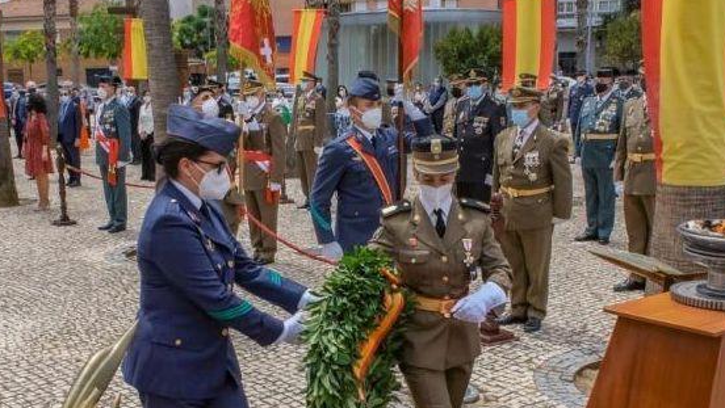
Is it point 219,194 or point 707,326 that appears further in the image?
point 219,194

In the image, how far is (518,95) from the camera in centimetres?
768

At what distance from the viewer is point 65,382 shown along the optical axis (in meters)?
6.41

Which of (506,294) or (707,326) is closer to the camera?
(707,326)

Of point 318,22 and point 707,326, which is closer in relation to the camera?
point 707,326

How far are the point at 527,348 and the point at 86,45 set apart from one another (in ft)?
193

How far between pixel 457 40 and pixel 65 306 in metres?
37.4

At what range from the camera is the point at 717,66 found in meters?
4.68

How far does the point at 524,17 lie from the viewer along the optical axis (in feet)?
35.3

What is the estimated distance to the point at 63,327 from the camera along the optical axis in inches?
307

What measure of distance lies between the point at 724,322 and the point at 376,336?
168 centimetres

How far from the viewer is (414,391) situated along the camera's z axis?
408cm

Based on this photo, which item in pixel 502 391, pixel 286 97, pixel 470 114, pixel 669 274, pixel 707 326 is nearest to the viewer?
pixel 707 326

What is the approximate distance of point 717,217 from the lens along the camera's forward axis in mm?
5103

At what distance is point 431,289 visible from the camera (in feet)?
13.5

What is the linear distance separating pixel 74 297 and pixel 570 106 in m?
18.0

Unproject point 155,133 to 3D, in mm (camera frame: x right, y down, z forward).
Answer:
(-2267, -777, 9726)

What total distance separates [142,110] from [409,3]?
12588 mm

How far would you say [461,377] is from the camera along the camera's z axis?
4268 mm

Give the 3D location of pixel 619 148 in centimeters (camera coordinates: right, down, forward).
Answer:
(271, -58, 968)

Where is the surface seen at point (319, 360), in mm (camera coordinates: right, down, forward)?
(-181, 664, 3762)

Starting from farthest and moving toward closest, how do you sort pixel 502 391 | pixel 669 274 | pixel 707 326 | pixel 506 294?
pixel 502 391 > pixel 506 294 > pixel 669 274 > pixel 707 326

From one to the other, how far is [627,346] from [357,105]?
4428mm
